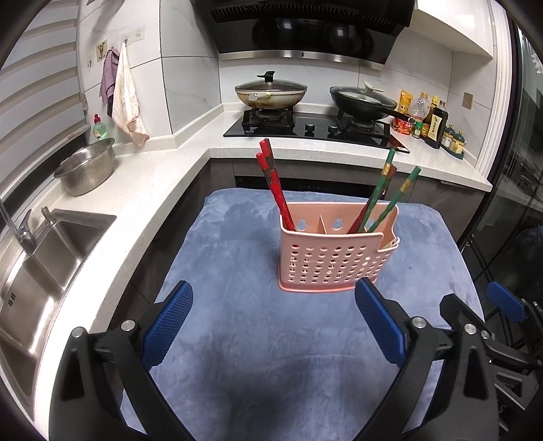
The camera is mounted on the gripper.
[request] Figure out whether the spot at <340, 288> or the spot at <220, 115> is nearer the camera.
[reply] The spot at <340, 288>.
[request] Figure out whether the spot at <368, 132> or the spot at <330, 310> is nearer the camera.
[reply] The spot at <330, 310>.
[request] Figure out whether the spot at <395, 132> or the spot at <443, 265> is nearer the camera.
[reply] The spot at <443, 265>.
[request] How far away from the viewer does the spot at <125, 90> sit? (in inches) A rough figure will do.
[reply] 19 inches.
